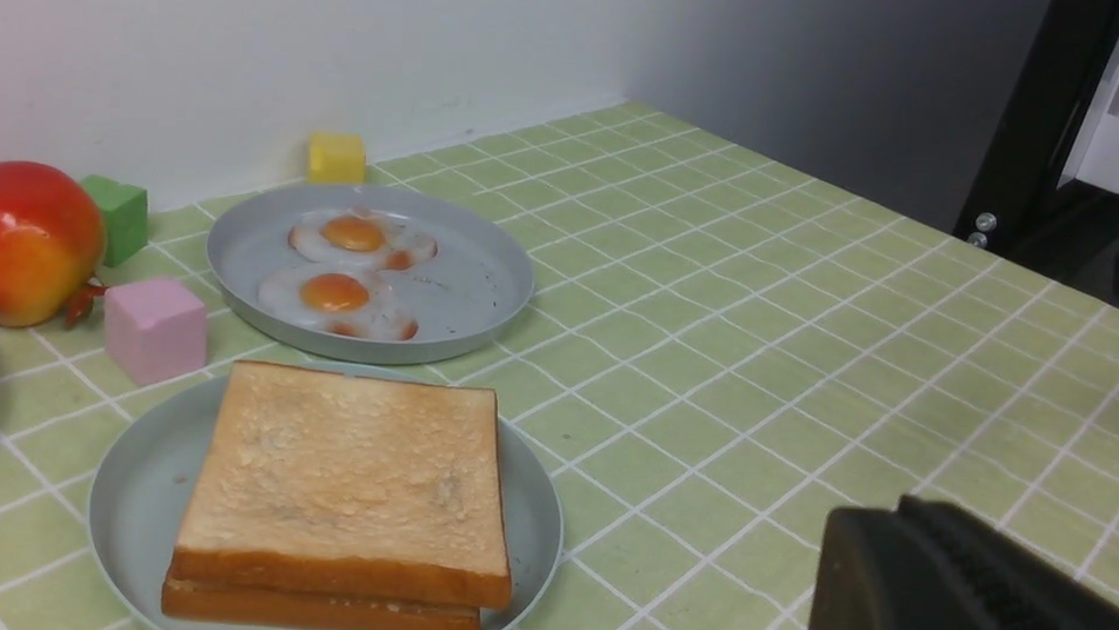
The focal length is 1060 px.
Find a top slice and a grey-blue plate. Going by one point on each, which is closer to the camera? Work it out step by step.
Top slice: pixel (344, 502), depth ≈ 37.8 cm
Grey-blue plate: pixel (464, 292), depth ≈ 61.1 cm
Depths: 37.8 < 61.1
Closer to the camera: top slice
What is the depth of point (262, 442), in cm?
39.9
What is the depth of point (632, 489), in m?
0.48
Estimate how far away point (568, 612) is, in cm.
41.1
